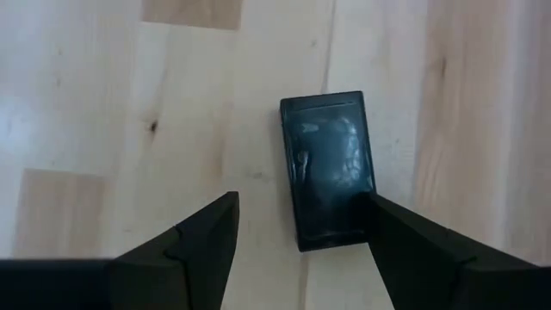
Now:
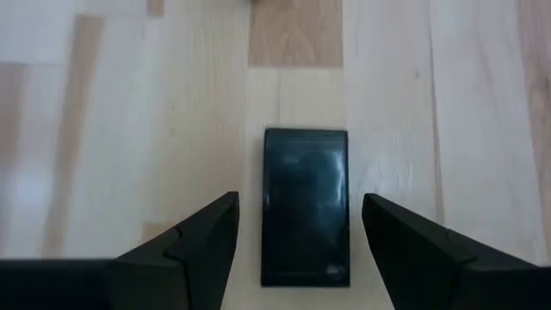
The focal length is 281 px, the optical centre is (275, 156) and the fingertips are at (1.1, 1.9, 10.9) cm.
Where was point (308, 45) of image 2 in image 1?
[206, 2]
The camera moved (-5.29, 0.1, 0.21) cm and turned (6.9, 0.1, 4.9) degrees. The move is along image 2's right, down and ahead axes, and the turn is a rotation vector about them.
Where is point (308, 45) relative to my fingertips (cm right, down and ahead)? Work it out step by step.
Same point in image 1: (206, 2)
Lens distortion: small
With the camera's turn undone = (206, 2) rotated by (-6.9, -0.1, -4.9) degrees = (198, 49)
Shift in x = 198 - 308 = -110 px
Pixels from centre = 198 - 275 = -77 px
Depth = (focal length × move right - pixels from centre × move ahead) / shift = (281 × (-5.29) - (-77) × 0.21) / (-110) = (-1486.49 - (-16.17)) / (-110) = -1470.32 / (-110) = 13.4 cm
Right of the camera = (x - centre x) × depth / focal length = (308 - 275) × 13.4 / 281 = 1.6 cm
Down from the camera = (y - centre y) × depth / focal length = (45 - 156) × 13.4 / 281 = -5.3 cm
Offset = (right, down, depth) - fingertips = (1.6, -5.3, 13.4) - (1.1, 1.9, 10.9) = (0.5, -7.2, 2.5) cm
Between the fingers? no
